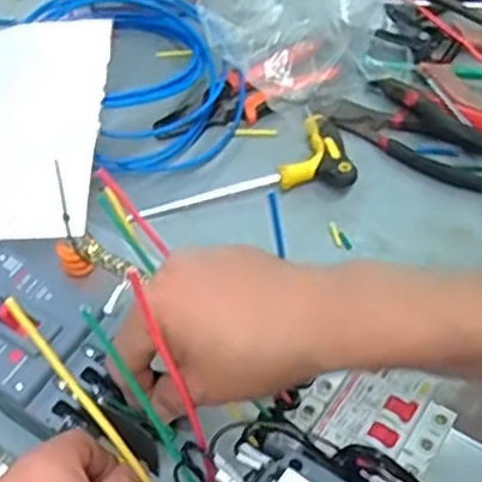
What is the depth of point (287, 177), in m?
0.571
